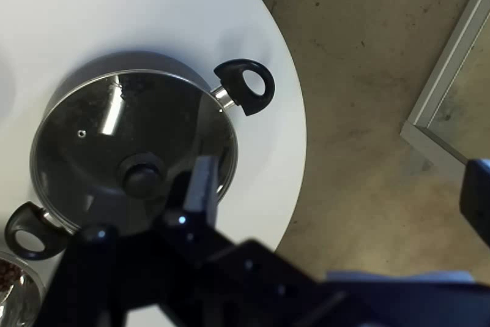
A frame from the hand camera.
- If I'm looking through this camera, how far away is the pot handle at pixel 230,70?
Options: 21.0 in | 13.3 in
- 21.0 in
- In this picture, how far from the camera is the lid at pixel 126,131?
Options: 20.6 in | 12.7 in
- 20.6 in
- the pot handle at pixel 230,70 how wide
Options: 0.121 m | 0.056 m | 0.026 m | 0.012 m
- 0.056 m
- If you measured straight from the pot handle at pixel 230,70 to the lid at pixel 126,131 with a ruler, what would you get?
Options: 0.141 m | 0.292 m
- 0.141 m
